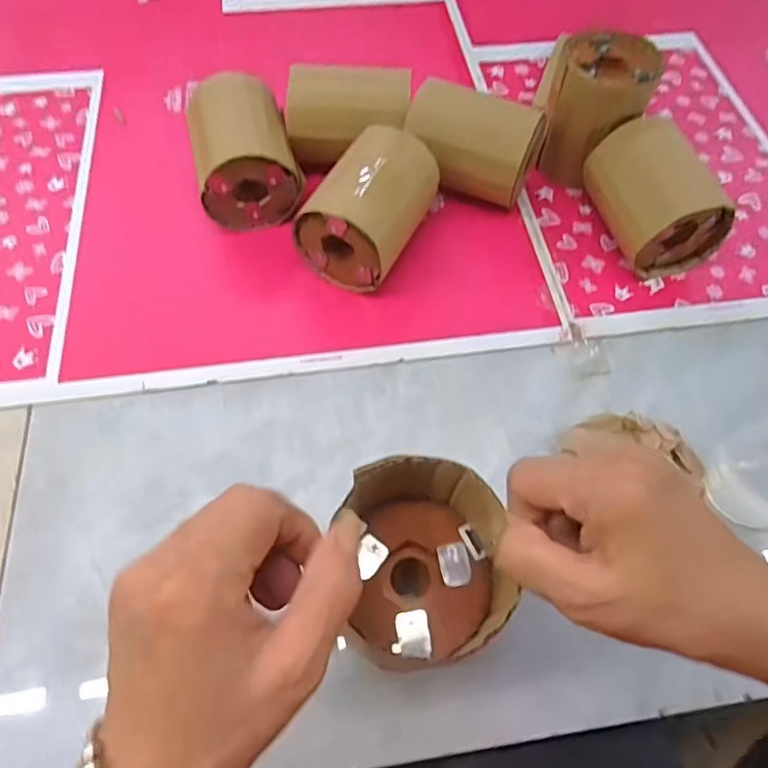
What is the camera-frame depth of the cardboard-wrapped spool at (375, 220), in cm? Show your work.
Opposite edges: (414, 136), (322, 277)
True size across the line of sight ≈ 14.3 cm
Size in pixels = √((414 - 322)² + (277 - 136)²) = 168 px
Focal length ≈ 560 px
Distance from the camera = focal length · true size / size in pixels = 560 · 14.3 / 168 = 47.7 cm
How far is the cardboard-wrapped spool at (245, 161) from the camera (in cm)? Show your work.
Opposite edges: (231, 71), (259, 228)
True size across the line of sight ≈ 14.4 cm
Size in pixels = √((259 - 231)² + (228 - 71)²) = 159 px
Distance from the camera = focal length · true size / size in pixels = 560 · 14.4 / 159 = 50.7 cm
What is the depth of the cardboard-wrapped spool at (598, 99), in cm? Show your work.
Opposite edges: (623, 31), (552, 184)
True size across the line of sight ≈ 15.7 cm
Size in pixels = √((623 - 552)² + (184 - 31)²) = 169 px
Distance from the camera = focal length · true size / size in pixels = 560 · 15.7 / 169 = 52.0 cm
